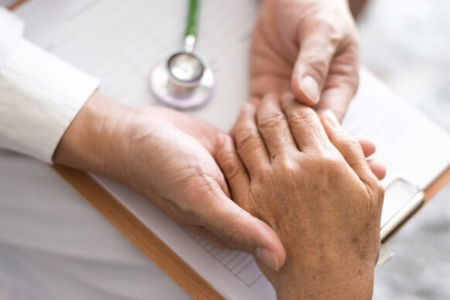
Need depth of the stethoscope chest piece near (182, 81) from the camera. Measure in metres. Just the number.
Answer:
0.561
Tell me the distance between the camera and the spot at pixel (198, 160). Measure in metres. Just the number.
Answer:
0.501
Which has the lower depth value, the spot at pixel (262, 86) or the spot at pixel (343, 182)?
Answer:
spot at pixel (343, 182)
How far off is the spot at pixel (130, 186) from whoever took this picture? Measure in metres. Just the number.
Answer:
0.524
What's the length of the vector from the stethoscope chest piece near (182, 81) to the spot at pixel (262, 86)? Measure in metres. Just the number.
Answer:
0.059
Estimate, in the real 3D scene, the distance from the spot at pixel (198, 160) to the spot at pixel (130, 186). Measure in metres. Just the number.
Answer:
0.054
